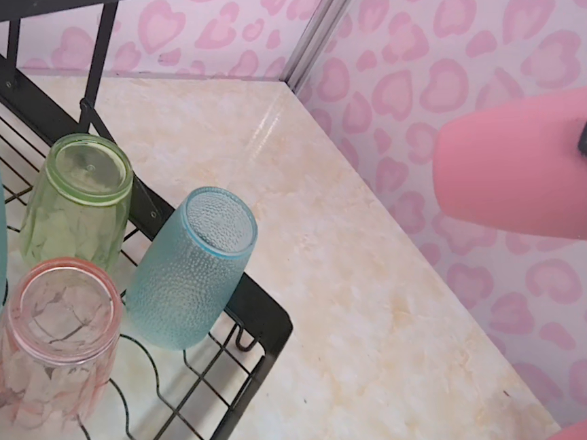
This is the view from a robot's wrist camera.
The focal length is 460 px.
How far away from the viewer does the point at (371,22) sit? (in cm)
Approx. 75.9 centimetres

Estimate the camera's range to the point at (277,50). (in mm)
Approx. 797 millimetres

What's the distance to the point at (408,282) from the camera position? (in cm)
Approx. 62.9 centimetres

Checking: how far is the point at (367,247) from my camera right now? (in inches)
Approx. 24.9 inches

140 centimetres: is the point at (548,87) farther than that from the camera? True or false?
False

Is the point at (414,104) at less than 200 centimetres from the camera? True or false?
True

